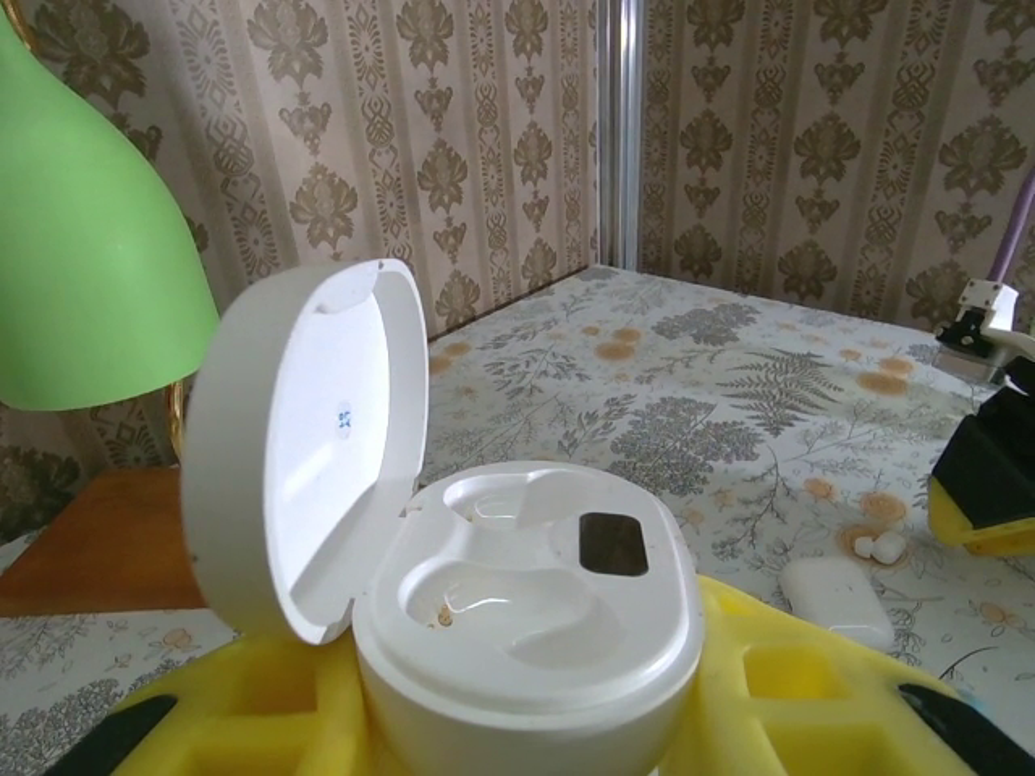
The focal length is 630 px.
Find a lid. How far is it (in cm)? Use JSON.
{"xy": [308, 413], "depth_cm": 8.1}
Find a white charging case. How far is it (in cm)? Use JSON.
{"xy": [519, 602], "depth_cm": 7.2}
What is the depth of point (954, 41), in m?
0.567
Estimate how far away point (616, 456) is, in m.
0.474
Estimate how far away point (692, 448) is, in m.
0.476
